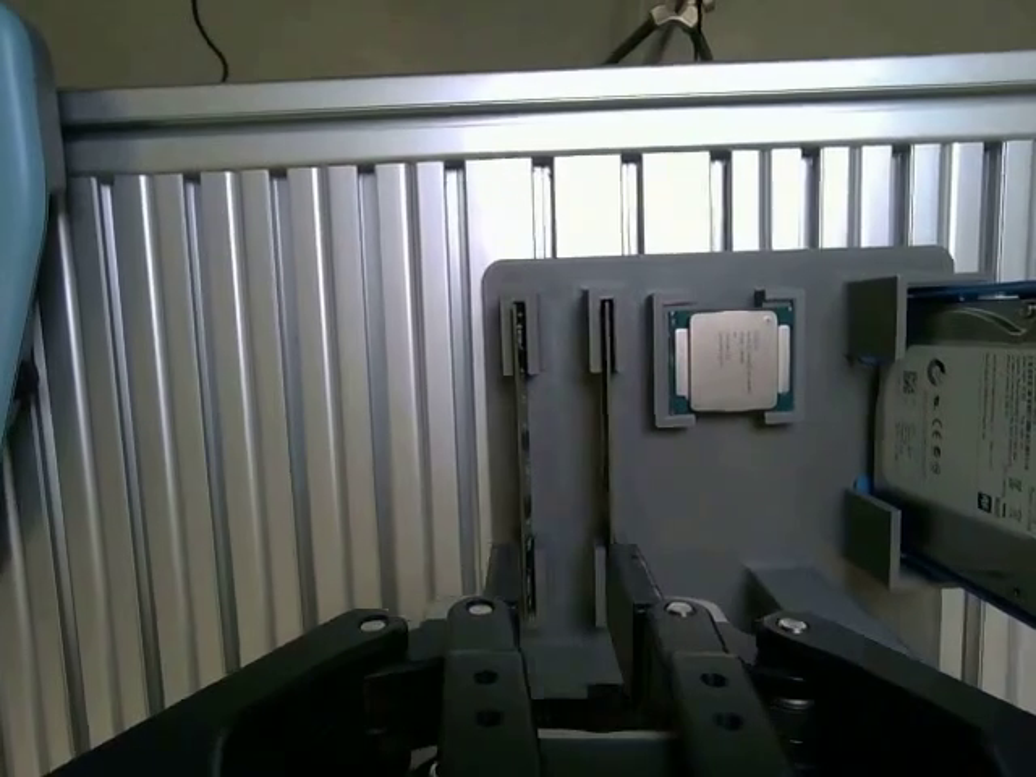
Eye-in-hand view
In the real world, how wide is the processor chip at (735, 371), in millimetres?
44
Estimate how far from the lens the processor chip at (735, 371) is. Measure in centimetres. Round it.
27
